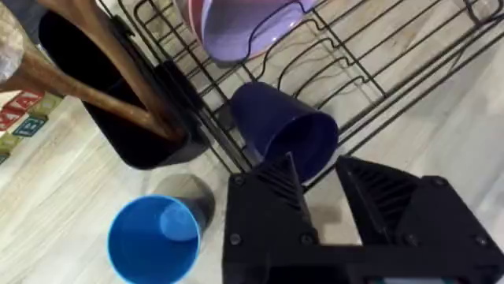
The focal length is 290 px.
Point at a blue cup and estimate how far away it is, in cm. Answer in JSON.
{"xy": [282, 121], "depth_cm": 22.6}
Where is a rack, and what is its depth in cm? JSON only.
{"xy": [394, 51], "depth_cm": 35.7}
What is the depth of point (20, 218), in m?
0.335
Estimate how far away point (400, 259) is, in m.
0.104
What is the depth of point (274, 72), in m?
0.354
